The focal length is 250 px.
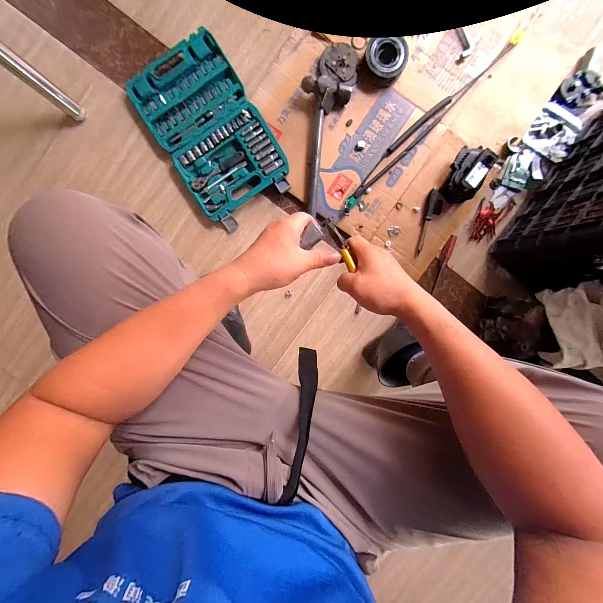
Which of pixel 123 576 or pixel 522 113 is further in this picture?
pixel 522 113

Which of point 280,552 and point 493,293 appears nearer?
point 280,552

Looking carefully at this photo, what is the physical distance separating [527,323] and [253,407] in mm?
636

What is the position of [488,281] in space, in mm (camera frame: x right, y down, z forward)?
(526, -56, 713)

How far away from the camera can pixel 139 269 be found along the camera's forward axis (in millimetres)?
299

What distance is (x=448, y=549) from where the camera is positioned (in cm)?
78.5

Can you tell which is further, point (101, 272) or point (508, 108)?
point (508, 108)

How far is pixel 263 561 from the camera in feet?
0.731

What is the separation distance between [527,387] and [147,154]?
34.51 inches

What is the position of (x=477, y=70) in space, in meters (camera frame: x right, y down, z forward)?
(0.447, -0.586, 0.644)

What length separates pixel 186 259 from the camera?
687mm

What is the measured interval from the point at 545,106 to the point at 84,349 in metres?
1.067

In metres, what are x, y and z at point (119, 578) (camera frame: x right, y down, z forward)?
(-0.110, 0.167, 0.153)

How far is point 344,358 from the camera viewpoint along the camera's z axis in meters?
0.719

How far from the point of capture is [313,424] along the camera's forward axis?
338 mm

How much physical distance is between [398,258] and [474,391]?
501 mm

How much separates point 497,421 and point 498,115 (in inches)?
31.06

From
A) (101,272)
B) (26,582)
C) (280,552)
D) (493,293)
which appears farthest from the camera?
(493,293)

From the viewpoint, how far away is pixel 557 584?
16.6 cm

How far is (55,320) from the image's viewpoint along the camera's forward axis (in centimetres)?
28.0

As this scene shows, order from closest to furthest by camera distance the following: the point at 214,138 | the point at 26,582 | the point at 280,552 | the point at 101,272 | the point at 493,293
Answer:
the point at 26,582 → the point at 280,552 → the point at 101,272 → the point at 214,138 → the point at 493,293

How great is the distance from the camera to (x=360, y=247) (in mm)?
324

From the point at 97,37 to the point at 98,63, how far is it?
0.219ft
